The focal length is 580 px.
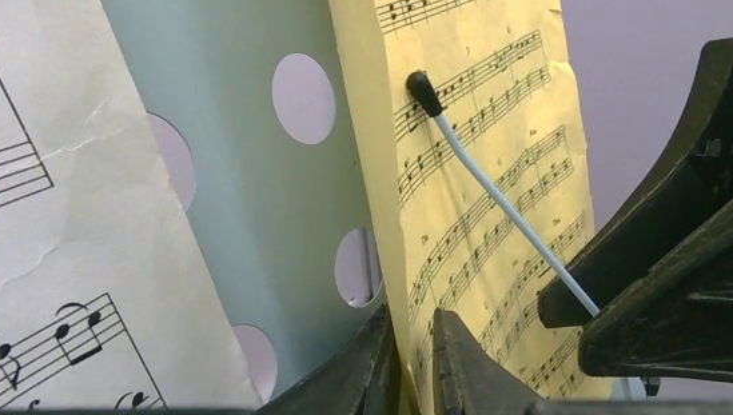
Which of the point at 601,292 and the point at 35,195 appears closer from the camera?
the point at 35,195

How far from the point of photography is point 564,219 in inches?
9.68

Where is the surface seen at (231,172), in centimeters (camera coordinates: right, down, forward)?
(-2.6, -0.7, 11.7)

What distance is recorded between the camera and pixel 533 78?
230mm

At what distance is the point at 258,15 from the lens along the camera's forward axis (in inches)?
4.99

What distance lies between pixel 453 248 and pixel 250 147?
80mm

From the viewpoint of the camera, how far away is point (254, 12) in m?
0.126

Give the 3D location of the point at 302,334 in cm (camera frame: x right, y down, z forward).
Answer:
(-1.4, 2.9, 13.0)

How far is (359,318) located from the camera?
5.81 inches

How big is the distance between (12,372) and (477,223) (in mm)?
142

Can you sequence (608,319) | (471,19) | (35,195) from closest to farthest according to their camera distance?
(35,195), (608,319), (471,19)

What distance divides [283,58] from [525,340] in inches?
5.80

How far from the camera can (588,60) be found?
67.1cm

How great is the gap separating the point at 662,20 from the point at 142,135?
65.2 cm

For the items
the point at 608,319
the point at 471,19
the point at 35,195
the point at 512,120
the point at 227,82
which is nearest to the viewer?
the point at 35,195

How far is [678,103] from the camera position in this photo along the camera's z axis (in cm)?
63.0

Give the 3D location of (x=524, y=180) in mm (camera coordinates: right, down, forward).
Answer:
(63, -11, 224)

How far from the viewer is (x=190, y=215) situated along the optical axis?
0.108 meters

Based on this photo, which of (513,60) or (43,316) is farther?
(513,60)

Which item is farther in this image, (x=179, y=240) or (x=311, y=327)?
(x=311, y=327)

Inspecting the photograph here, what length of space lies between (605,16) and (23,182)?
675 mm

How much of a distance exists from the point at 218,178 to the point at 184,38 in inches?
1.03

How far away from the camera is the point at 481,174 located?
0.188m
